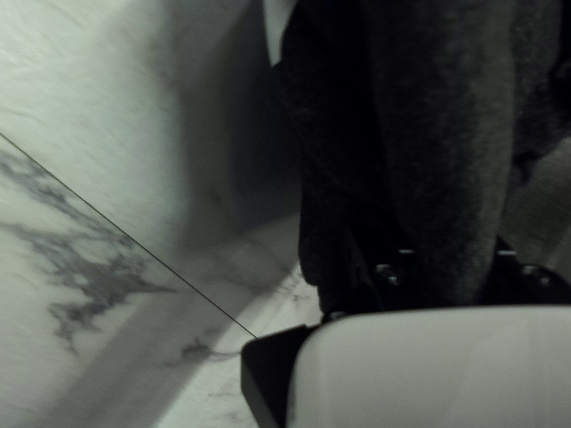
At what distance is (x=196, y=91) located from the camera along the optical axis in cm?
16.4

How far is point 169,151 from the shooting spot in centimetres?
16.6

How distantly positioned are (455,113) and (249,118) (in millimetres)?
112

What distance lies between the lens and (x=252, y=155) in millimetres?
208

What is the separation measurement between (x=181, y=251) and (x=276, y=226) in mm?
72

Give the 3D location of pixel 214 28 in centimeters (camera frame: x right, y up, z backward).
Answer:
(-2.7, 7.1, -15.8)

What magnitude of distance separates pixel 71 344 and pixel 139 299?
3.4cm

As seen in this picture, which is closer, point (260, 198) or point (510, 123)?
point (510, 123)

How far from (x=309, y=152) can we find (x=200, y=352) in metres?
0.160

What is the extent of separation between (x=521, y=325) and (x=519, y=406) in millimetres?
19

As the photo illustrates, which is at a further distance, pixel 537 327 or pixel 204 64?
pixel 204 64

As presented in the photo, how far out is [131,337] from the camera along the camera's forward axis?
7.69 inches

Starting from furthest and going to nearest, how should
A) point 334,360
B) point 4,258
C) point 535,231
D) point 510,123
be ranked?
point 535,231 → point 4,258 → point 510,123 → point 334,360

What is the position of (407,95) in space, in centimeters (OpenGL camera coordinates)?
(2.8, 2.8, -10.3)

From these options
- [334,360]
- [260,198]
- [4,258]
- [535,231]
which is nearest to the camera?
[334,360]

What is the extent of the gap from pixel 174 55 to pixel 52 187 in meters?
0.064

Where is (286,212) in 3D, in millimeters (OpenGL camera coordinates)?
(0, 1, -255)

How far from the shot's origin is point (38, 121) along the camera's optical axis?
0.121 m

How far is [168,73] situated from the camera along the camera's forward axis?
0.151 meters

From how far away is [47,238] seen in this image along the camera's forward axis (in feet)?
0.459

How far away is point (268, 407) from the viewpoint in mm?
87

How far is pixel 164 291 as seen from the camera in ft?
0.654

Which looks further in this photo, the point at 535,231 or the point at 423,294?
the point at 535,231
